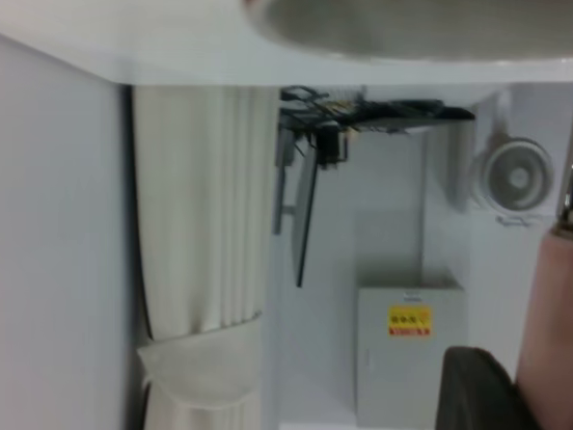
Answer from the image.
Operator: In this photo, does the point at (142,69) lie less than 5 ft from the point the shot was taken from? True or false?
Robot: True.
Operator: Measured from the camera, is the point at (365,337) farther than the point at (82,204)? True or false?
Robot: True.
Operator: Could you estimate how far the point at (212,244) is from the camera (feet)? Tell me briefly.
Robot: Around 2.5 ft.
Operator: Camera distance of the point at (378,139) (feet)? Tell me briefly.
Robot: Roughly 9.2 ft.
Operator: Does the gap between the lens and the point at (401,220) exceed 20 ft? True or false?
Robot: False.
Operator: Compute the norm of the vector from the point at (404,216) to the point at (365,337). Use feet. Answer in a sentence.
Robot: It comes to 2.0 ft.
